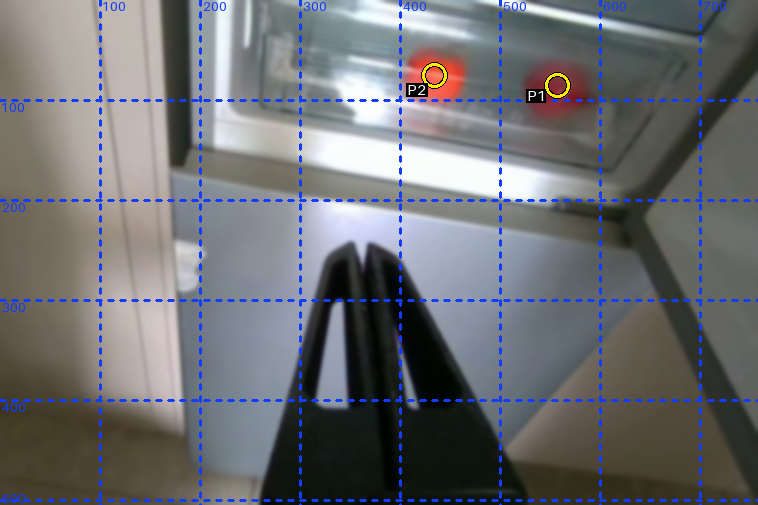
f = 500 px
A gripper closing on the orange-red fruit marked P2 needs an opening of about 68mm.
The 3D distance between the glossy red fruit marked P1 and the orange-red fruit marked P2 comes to 142mm.
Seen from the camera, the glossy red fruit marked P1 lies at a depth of 567mm.
